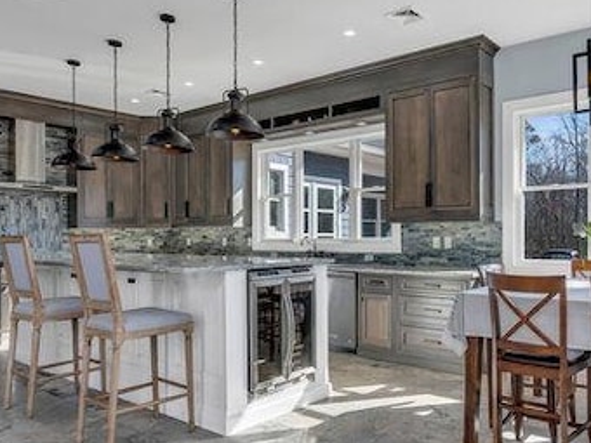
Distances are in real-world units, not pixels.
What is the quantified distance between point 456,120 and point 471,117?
0.16 m

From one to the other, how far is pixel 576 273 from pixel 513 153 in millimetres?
1538

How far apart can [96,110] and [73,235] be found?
190 inches

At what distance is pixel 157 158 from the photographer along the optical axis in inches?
324

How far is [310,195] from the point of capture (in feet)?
23.1

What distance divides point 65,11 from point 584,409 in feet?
15.4

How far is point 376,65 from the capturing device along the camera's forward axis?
5.53 metres

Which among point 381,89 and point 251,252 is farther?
point 251,252

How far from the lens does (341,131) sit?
628cm

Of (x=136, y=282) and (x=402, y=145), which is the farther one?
(x=402, y=145)

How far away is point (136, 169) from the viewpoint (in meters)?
8.20

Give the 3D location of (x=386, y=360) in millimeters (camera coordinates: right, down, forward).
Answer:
(859, 1295, 5080)

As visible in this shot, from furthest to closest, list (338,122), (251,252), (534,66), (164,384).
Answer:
(251,252), (338,122), (534,66), (164,384)

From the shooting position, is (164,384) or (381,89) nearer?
(164,384)

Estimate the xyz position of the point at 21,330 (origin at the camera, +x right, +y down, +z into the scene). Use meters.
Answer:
(-2.43, 1.00, 5.43)

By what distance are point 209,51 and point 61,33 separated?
1.19 m

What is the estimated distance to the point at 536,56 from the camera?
4.70 meters

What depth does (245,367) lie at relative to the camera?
353 centimetres

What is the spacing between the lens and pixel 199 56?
5.54 m

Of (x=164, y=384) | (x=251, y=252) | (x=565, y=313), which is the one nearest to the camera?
(x=565, y=313)

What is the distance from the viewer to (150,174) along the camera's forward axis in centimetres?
823

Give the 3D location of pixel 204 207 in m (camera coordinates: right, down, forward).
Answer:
(-1.17, -0.18, 7.65)

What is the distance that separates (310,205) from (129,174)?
273 cm
